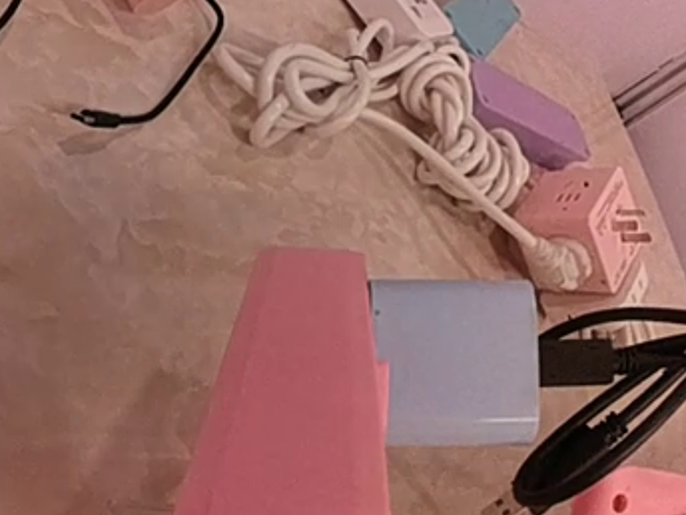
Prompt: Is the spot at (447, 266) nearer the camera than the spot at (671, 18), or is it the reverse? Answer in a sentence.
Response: The closer one is the spot at (447, 266).

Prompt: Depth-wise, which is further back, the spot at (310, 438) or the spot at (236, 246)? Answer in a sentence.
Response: That's the spot at (236, 246).

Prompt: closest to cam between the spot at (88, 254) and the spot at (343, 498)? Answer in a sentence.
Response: The spot at (343, 498) is nearer.

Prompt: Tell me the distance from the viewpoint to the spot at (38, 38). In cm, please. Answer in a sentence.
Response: It's roughly 28.2 centimeters from the lens.

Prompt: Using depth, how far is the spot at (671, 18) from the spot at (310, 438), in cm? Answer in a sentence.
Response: My estimate is 79.6 centimeters.

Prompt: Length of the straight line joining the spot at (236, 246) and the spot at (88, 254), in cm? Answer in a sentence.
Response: I get 7.2 centimeters.

